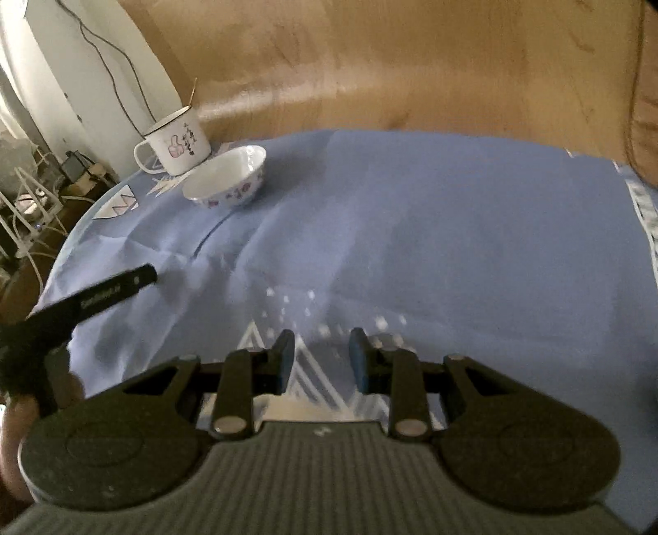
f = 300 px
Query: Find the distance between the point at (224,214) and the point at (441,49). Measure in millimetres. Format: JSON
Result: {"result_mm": 312}
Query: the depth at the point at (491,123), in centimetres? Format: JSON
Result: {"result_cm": 29.5}
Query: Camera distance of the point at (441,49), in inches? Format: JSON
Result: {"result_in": 10.8}
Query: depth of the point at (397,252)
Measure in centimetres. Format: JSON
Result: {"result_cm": 20.1}
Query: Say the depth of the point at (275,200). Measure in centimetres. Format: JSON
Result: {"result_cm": 28.7}
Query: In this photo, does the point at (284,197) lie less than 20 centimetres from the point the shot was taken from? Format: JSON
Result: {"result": false}
